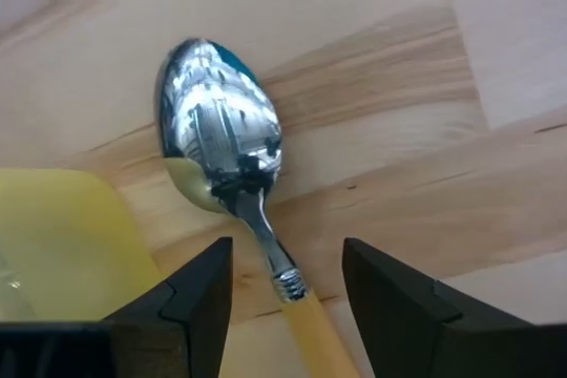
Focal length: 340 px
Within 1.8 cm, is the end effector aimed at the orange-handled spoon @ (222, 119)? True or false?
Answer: False.
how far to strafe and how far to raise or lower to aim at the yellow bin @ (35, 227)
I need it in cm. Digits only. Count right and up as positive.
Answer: (-7.7, +1.1)
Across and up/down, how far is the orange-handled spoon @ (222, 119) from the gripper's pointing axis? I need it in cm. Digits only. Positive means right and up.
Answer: (-2.1, +4.0)
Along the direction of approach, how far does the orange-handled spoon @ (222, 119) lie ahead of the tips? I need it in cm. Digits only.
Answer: 1.1
